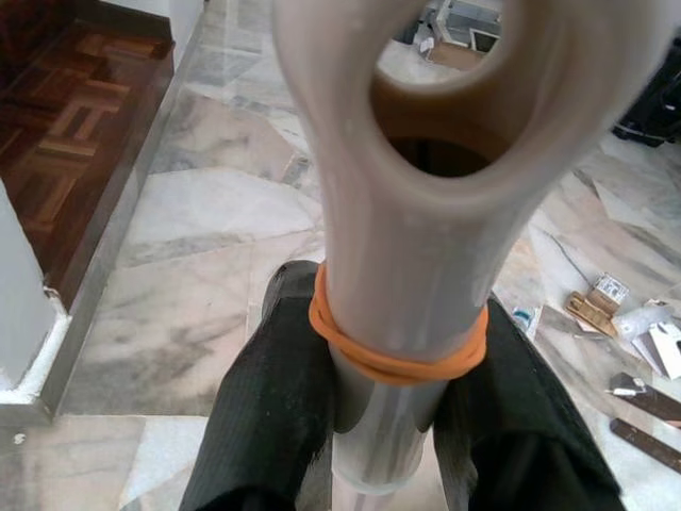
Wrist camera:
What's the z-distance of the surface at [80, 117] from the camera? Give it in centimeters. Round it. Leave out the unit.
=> 93
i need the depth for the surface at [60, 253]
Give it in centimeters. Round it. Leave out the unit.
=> 73
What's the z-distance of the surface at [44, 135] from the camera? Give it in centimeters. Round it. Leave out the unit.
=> 87
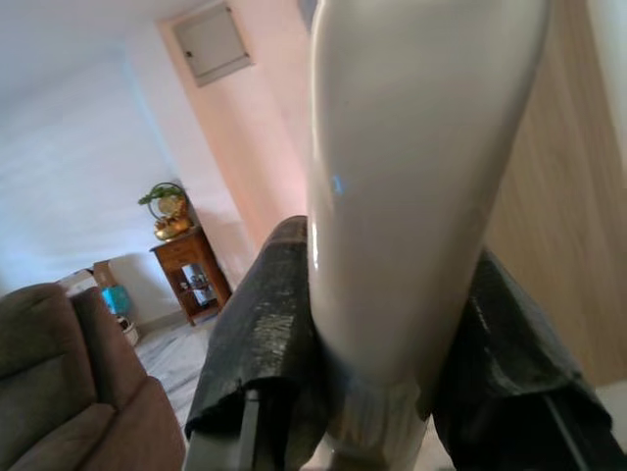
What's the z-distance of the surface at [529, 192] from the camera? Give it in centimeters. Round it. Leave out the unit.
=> 101
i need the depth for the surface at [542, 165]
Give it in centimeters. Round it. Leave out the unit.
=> 100
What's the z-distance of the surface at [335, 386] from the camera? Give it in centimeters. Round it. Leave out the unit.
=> 6
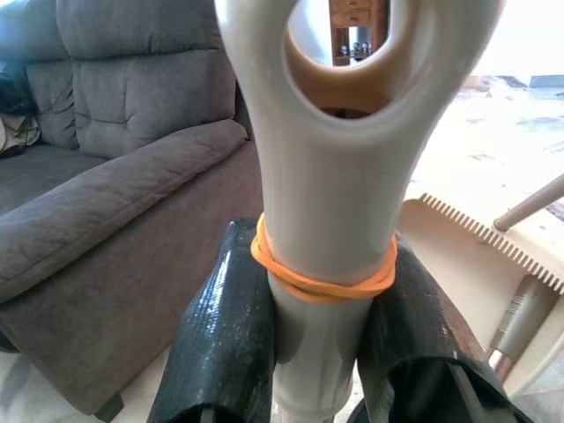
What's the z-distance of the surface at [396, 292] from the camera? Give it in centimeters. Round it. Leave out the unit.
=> 7
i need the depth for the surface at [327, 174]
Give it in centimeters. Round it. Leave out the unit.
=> 7
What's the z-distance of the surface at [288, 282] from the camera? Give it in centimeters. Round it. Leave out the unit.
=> 6
